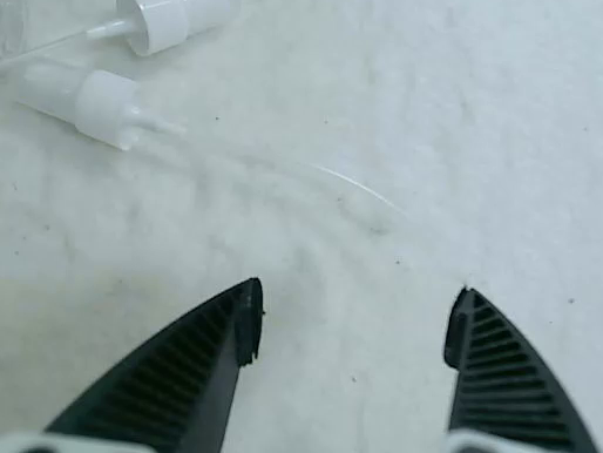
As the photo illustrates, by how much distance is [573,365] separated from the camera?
0.574 ft

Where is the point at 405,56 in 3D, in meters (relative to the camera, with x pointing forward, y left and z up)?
(0.211, -0.042, 0.068)

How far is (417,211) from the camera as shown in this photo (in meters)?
0.19

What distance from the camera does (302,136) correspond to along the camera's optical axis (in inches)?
7.47

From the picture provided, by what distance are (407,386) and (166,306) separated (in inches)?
3.04

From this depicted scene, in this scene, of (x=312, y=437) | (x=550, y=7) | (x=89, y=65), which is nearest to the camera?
(x=312, y=437)

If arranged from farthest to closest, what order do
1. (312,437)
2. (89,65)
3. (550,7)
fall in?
(550,7) > (89,65) > (312,437)

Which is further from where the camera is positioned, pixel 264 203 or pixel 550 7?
pixel 550 7

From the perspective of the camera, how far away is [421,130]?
0.654ft

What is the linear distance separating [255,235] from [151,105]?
0.197 feet

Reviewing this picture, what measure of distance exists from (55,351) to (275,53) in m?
0.13

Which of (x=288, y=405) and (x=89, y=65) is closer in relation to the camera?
(x=288, y=405)

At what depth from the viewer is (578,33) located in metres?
0.23

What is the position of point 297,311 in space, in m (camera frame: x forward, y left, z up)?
(0.166, 0.001, -0.027)

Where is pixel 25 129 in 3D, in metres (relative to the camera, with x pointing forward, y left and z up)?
(0.173, 0.091, 0.032)

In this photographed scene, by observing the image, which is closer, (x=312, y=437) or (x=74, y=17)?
(x=312, y=437)

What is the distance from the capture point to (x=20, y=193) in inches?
6.50

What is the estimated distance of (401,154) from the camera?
0.19m

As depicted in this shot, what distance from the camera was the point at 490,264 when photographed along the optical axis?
0.602 feet

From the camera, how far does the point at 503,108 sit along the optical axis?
21.0 cm

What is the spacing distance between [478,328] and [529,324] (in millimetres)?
76

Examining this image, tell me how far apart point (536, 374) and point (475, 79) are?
0.482 feet

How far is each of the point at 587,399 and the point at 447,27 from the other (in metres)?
0.15
